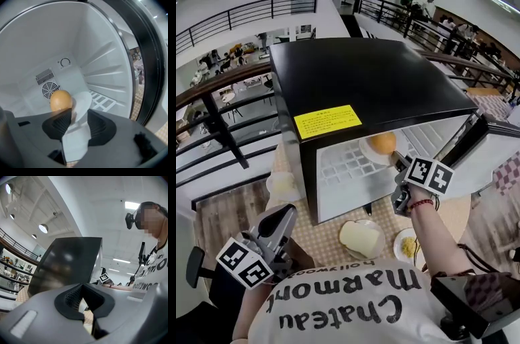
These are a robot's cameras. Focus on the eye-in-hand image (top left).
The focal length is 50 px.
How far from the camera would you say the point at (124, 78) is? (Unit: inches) 3.0
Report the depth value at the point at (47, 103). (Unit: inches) 7.8
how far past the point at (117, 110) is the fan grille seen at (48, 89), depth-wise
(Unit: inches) 2.8
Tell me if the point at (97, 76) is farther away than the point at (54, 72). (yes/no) no
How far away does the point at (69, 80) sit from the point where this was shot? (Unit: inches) 9.0
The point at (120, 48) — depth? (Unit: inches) 2.3
